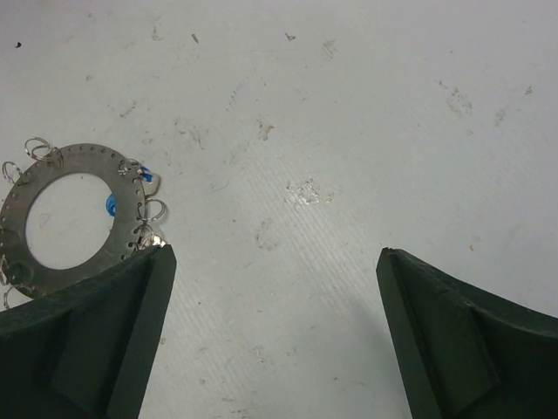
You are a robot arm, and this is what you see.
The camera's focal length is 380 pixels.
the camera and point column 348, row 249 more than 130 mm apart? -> Yes
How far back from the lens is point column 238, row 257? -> Around 295 mm
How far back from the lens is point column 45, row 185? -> Around 338 mm
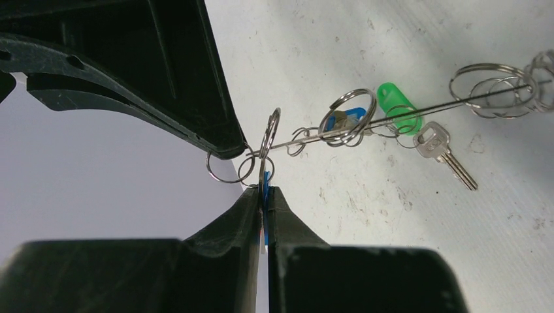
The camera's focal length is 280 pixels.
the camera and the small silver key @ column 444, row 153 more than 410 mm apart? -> No
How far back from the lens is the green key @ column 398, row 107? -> Around 213 mm
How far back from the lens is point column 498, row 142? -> Around 163 mm
